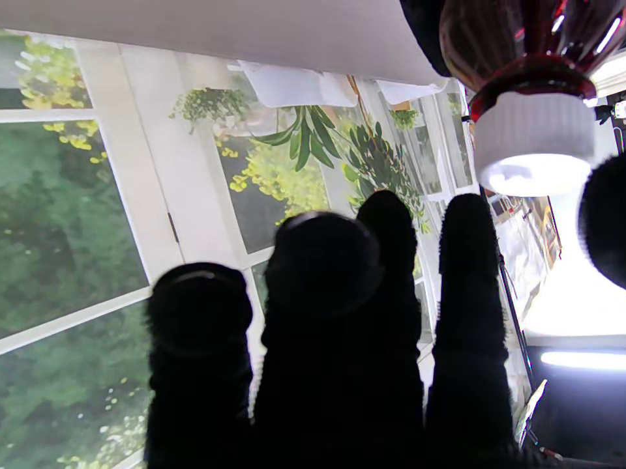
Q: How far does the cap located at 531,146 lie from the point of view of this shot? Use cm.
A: 8.7 centimeters
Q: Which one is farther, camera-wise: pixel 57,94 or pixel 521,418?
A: pixel 521,418
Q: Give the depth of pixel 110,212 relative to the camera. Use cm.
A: 42.3 centimeters
